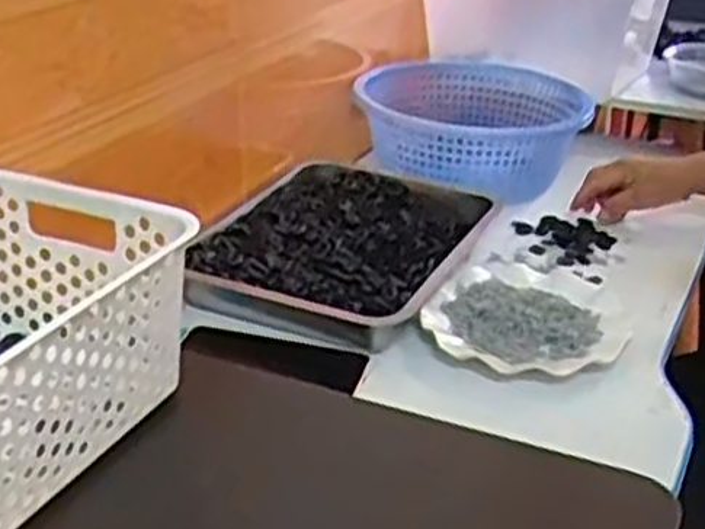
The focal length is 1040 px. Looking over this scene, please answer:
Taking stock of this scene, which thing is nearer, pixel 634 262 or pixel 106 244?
pixel 106 244

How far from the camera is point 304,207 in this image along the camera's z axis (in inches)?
42.69

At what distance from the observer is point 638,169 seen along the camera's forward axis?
112.1 centimetres

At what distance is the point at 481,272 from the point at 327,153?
0.307 m

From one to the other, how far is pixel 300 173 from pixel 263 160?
0.106 m

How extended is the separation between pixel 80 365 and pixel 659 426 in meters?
0.488

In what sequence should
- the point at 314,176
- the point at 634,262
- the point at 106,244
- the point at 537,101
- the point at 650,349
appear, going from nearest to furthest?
the point at 106,244 < the point at 650,349 < the point at 634,262 < the point at 314,176 < the point at 537,101

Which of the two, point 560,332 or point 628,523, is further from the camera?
point 560,332

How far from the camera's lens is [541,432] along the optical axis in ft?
2.865

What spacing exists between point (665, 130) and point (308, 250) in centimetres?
72.6

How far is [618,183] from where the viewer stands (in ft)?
3.775

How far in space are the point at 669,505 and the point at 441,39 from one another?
123.6 centimetres

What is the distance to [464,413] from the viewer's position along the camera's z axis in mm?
897

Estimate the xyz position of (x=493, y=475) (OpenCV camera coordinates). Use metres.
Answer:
(0.087, 0.131, 0.641)

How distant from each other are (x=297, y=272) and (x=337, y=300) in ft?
0.159

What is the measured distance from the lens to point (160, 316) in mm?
620

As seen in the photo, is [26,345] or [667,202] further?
[667,202]

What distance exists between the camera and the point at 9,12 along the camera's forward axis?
0.753m

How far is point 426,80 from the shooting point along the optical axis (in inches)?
55.05

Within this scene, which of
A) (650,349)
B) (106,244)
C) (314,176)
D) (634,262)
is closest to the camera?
(106,244)

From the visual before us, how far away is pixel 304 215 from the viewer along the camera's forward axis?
1.057 metres

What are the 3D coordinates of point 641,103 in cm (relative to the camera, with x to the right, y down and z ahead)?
(39.3, -21.9, 140.3)

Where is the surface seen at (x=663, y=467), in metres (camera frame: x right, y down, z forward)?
(0.256, 0.167, 0.847)
